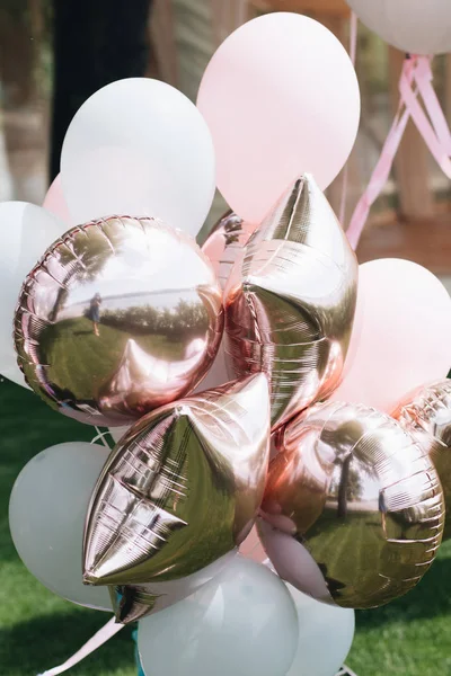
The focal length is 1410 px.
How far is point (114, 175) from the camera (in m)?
2.365
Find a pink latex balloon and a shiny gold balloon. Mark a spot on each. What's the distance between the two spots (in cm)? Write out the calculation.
Pink latex balloon: at (279, 109), depth: about 248.8 cm
Shiny gold balloon: at (292, 301), depth: about 220.7 cm
Offset across the image: about 34.6 cm
Depth offset = 248.8 - 220.7 = 28.1 cm
Straight-line distance = sqrt(offset across the image^2 + depth offset^2) = sqrt(34.6^2 + 28.1^2) = 44.6 cm
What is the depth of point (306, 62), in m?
2.489
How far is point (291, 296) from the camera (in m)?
2.206
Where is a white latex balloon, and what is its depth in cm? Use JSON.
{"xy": [56, 518], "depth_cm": 238.8}
